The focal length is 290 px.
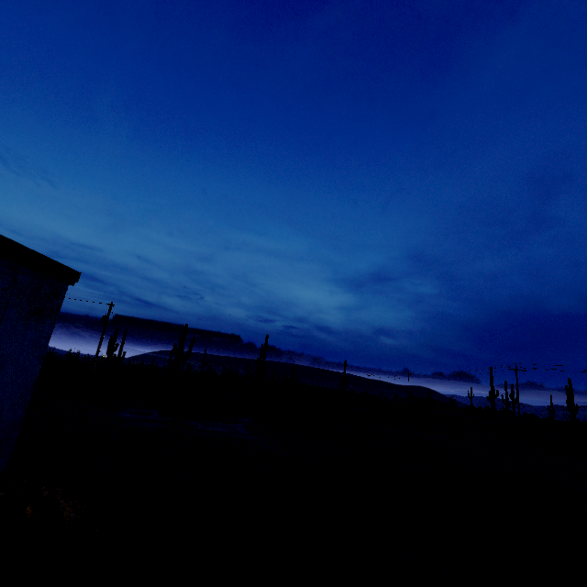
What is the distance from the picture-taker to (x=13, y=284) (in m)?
4.20

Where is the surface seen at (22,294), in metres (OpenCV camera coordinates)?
(-4.03, 0.02, 4.36)

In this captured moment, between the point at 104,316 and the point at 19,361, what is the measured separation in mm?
26731

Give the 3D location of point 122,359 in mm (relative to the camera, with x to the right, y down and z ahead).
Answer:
(-22493, 8744, 38594)

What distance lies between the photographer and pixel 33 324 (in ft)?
15.1

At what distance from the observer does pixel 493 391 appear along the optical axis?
6562 centimetres

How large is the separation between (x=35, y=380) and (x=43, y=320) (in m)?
0.97

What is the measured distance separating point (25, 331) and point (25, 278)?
82cm

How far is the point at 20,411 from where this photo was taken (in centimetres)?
457

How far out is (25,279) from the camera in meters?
4.38

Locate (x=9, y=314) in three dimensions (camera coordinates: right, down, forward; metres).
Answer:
(-4.07, 0.30, 4.20)

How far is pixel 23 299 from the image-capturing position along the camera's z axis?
4387 mm

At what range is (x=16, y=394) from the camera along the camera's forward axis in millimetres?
4457

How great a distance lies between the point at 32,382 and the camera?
471 centimetres

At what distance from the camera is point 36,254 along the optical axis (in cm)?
441
